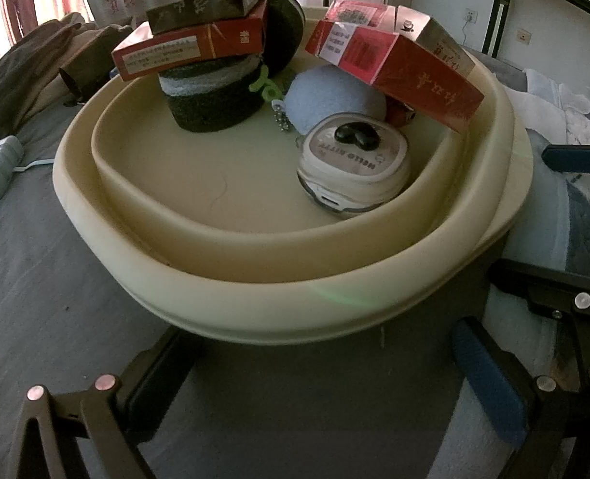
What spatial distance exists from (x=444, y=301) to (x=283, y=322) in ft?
0.251

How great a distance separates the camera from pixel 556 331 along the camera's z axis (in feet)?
0.272

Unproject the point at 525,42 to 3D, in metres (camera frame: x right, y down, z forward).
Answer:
(1.362, -1.221, 1.084)

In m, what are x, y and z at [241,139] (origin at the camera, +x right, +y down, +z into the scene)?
(-0.030, -0.054, 0.155)

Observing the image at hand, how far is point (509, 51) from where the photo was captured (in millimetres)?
1202

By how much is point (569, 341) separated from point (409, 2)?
209.7 cm

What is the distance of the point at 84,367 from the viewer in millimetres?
105

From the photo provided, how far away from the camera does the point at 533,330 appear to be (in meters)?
0.089

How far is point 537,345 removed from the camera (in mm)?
84

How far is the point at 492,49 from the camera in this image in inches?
49.66

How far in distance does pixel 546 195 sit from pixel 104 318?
0.812 feet

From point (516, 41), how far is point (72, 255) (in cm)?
214.6

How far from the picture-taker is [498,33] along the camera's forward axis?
1.163m

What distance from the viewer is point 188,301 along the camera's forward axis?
0.073m

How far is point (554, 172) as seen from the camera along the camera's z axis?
134 mm

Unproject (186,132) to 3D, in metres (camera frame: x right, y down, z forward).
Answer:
(-0.066, -0.063, 0.163)
